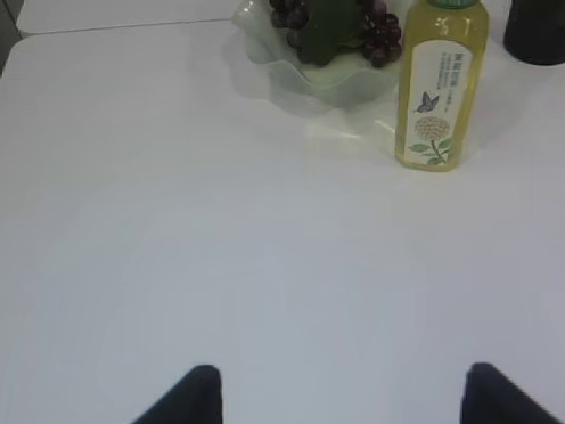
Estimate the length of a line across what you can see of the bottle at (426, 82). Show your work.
Physical size ≈ 6.0 cm
Opposite edges: (400, 80), (476, 87)
Size in the image = √((476 - 400)² + (87 - 80)²) = 76 px
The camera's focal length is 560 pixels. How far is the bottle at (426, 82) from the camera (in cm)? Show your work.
Depth = focal length × physical size / size in the image = 560 × 6.0 / 76 = 44.2 cm
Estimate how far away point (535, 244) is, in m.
0.451
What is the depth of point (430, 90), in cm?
44.1
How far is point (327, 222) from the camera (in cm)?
47.0
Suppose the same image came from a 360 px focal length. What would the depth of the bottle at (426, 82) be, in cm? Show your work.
Depth = focal length × physical size / size in the image = 360 × 6.0 / 76 = 28.4 cm
